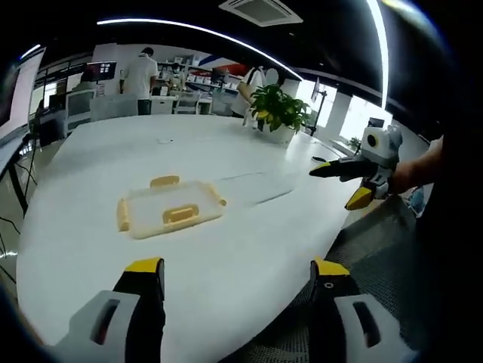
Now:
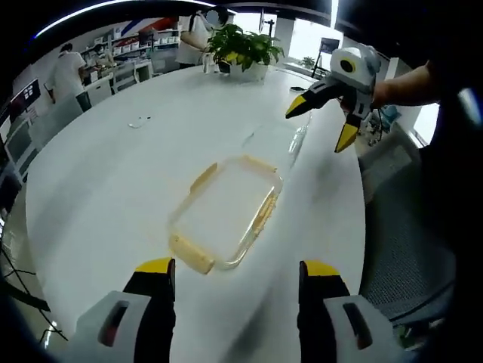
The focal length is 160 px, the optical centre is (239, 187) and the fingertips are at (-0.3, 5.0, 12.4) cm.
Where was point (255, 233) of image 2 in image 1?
[168, 230]
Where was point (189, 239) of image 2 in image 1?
[129, 210]
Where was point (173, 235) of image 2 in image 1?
[122, 199]
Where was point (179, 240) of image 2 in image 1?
[123, 206]
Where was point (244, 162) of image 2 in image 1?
[205, 189]
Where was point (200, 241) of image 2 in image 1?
[134, 215]
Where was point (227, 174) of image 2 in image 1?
[186, 190]
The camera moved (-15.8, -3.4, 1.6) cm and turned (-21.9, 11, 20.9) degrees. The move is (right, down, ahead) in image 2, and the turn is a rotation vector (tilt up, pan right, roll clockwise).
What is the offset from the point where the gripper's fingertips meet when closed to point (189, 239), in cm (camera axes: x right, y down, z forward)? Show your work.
Same point in image 1: (129, 210)
Lens distortion: too large to triangulate
Depth by eye ≈ 19.1 cm
Right of the camera ≈ -6.4 cm
Down from the camera ≈ 6.6 cm
From the fingertips = (right, down, depth) − fingertips = (-6.4, 6.6, 19.1) − (-0.3, 5.0, 12.4) = (-6.1, 1.6, 6.7) cm
Is that point where the fingertips would close? no
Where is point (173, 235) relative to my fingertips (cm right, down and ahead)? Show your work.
Same point in image 1: (122, 199)
Lens distortion: too large to triangulate
Depth by eye ≈ 18.1 cm
Right of the camera ≈ -8.1 cm
Down from the camera ≈ 6.0 cm
From the fingertips = (right, down, depth) − fingertips = (-8.1, 6.0, 18.1) − (-0.3, 5.0, 12.4) = (-7.8, 1.0, 5.7) cm
Is that point where the fingertips would close? no
